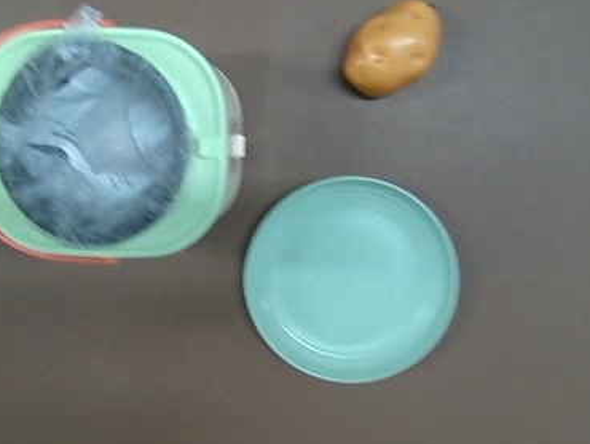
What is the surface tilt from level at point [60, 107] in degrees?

1

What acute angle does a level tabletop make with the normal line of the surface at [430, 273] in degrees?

69

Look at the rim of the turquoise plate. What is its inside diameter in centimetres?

18.7

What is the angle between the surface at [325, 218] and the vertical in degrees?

82

